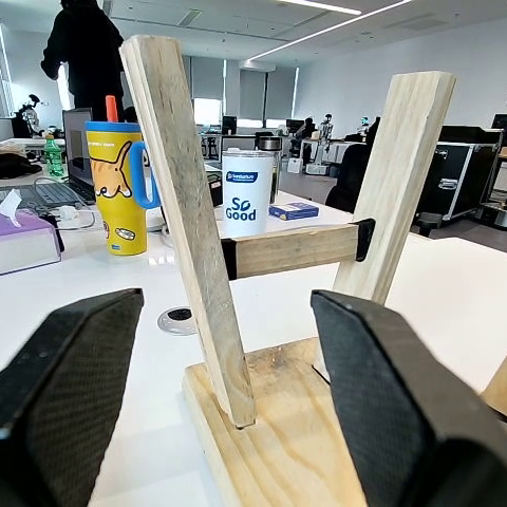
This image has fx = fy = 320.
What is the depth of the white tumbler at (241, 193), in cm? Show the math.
Physical span ~ 7.8 cm
Endpoints: (223, 193), (269, 193)
Apparent span = 269 - 223 = 46 px
Distance = focal length * physical span / apparent span = 320 * 7.8 / 46 = 54.3 cm
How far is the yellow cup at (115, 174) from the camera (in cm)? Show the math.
Physical span ~ 20.8 cm
Endpoints: (113, 122), (119, 254)
Apparent span = sqrt((119 - 113)**2 + (254 - 122)**2) = 132 px
Distance = focal length * physical span / apparent span = 320 * 20.8 / 132 = 50.4 cm
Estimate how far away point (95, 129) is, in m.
0.483
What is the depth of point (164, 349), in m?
0.322
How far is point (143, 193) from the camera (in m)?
0.516
